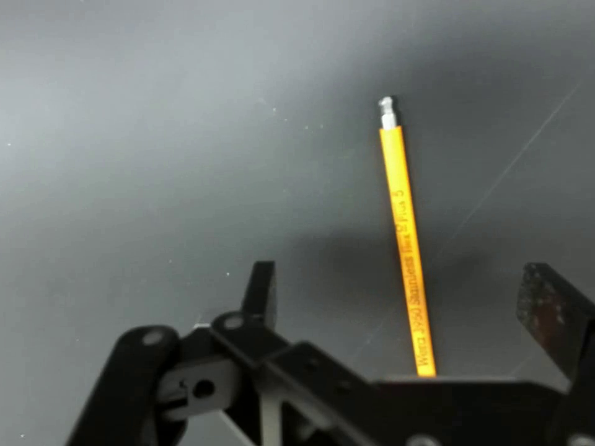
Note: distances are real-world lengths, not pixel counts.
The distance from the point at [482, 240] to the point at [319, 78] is 9.2 cm.
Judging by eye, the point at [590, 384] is 8.4 cm from the camera.
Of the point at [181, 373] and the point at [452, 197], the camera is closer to the point at [181, 373].
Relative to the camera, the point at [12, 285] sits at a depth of 24.0 cm.
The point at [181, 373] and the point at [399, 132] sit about 11.5 cm from each other.
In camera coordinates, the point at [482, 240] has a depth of 18.3 cm.
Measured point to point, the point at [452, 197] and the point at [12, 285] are 22.1 cm apart.
